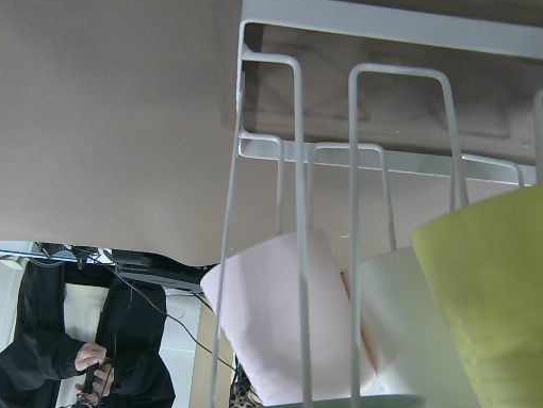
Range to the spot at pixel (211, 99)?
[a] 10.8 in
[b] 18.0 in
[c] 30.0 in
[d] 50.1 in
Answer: a
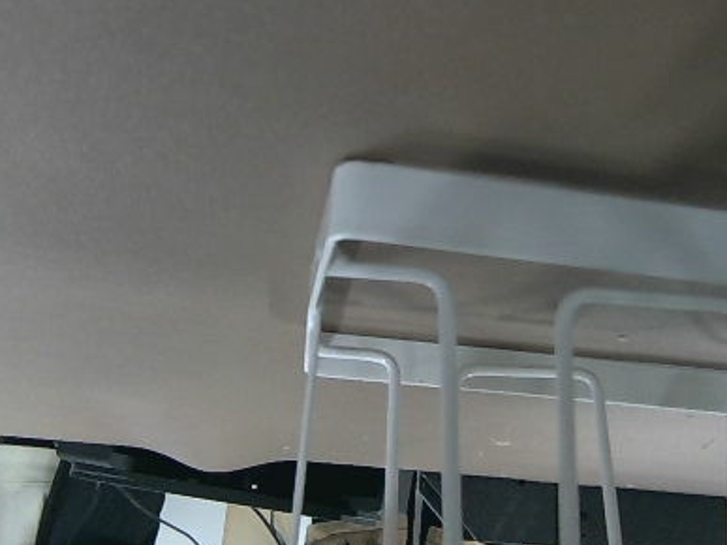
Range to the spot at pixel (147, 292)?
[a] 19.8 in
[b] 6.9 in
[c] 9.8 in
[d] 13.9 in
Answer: c
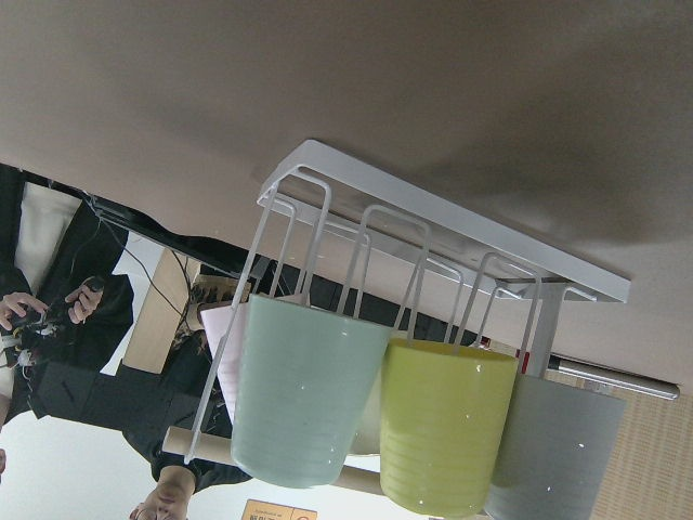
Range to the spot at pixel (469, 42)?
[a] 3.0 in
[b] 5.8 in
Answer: b
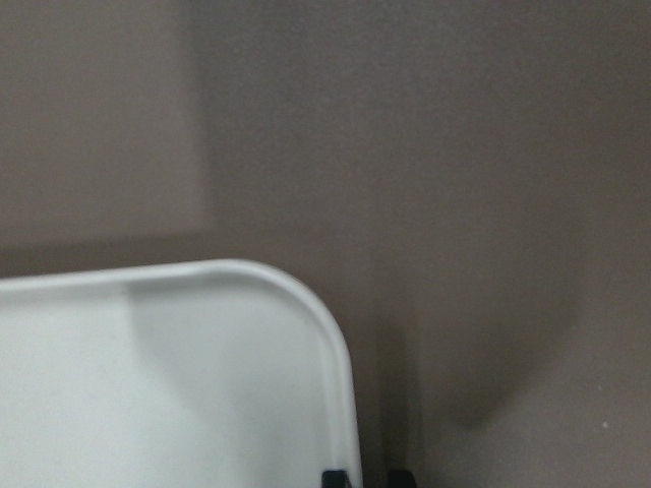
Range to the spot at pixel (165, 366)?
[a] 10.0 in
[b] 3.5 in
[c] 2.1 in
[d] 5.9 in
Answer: d
